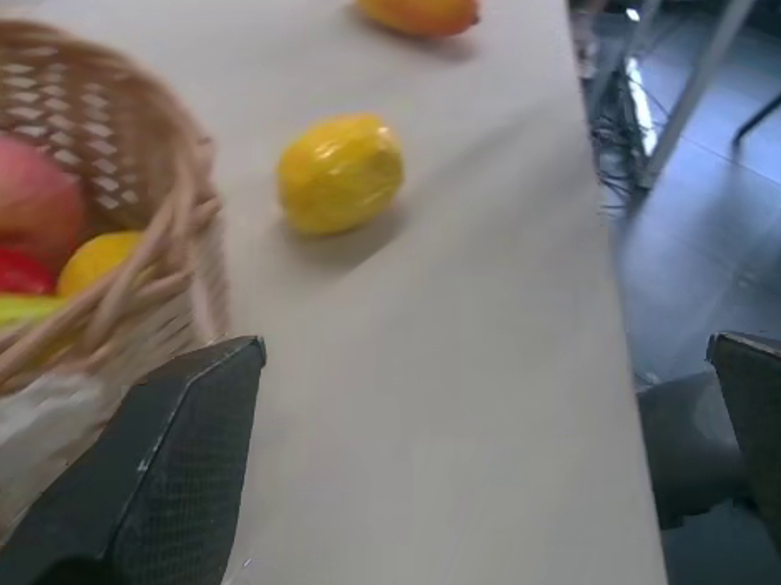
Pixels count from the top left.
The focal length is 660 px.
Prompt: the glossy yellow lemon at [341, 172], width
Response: 6.3 centimetres.

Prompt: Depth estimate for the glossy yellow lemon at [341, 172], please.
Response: 31.6 centimetres.

